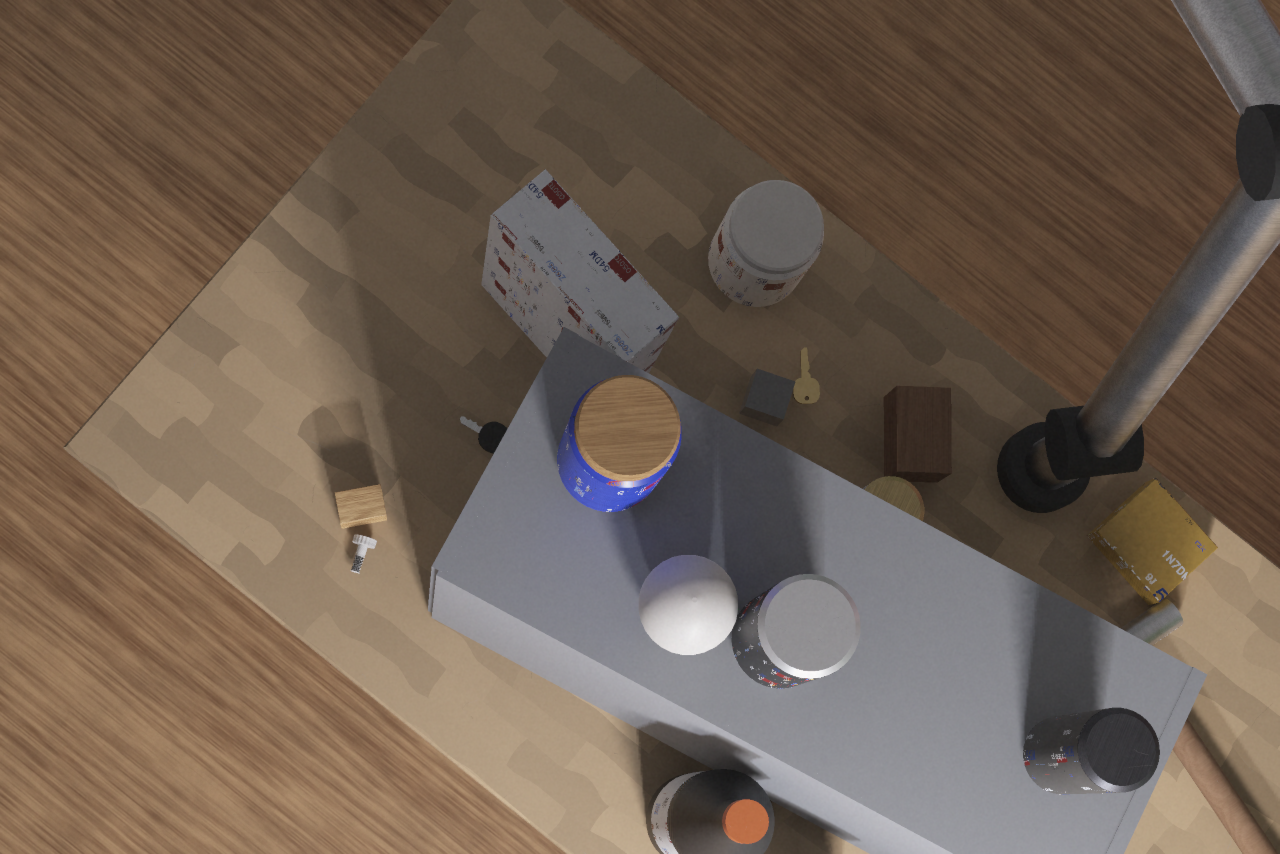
Operator: So how far is the bolt located at column 361, row 550 from the box located at column 1152, row 541?
Options: 14cm | 30cm | 66cm
Robot: 66cm
Operator: Would the can located at column 796, row 631 be more than 70cm from the camera in this shot?
Options: No | Yes
Robot: Yes
Operator: Camera distance of the spot at column 575, row 697?
Options: 181cm | 388cm
Robot: 181cm
Operator: What is the distance between the can located at column 796, row 631 and the spot at column 575, row 697, measured point to point?
Options: 97cm | 46cm
Robot: 46cm
